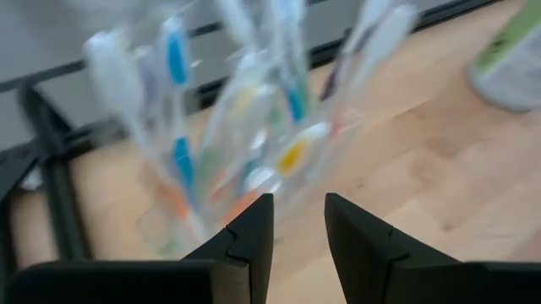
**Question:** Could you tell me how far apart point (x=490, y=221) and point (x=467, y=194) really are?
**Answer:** About 0.035 m, straight-line.

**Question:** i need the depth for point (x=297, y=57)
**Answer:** 0.207 m or so.

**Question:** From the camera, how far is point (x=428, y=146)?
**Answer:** About 0.331 m.

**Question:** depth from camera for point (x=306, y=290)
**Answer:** Around 0.246 m.

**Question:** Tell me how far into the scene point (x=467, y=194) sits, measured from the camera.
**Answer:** Its depth is about 0.305 m.

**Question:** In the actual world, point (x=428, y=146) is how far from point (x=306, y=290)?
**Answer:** Around 0.224 m, point to point.

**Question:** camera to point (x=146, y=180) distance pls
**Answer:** It's roughly 0.279 m from the lens.

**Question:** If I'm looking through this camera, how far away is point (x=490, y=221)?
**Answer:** Looks like 0.293 m.

